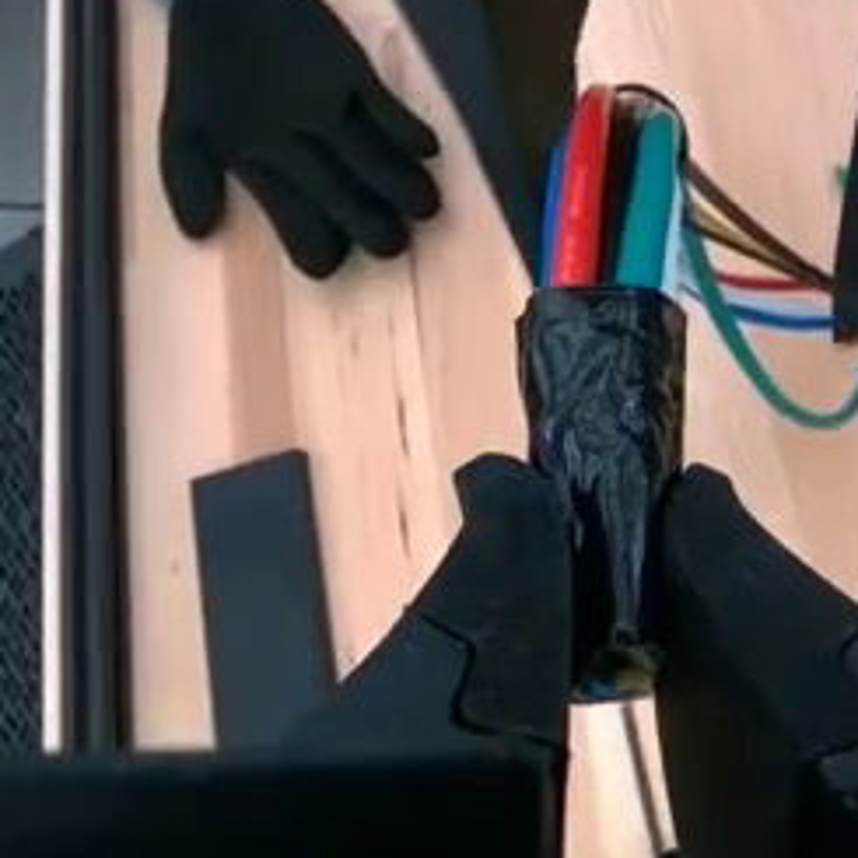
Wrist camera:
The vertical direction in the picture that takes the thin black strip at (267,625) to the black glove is up.
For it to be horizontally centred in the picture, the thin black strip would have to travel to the right.
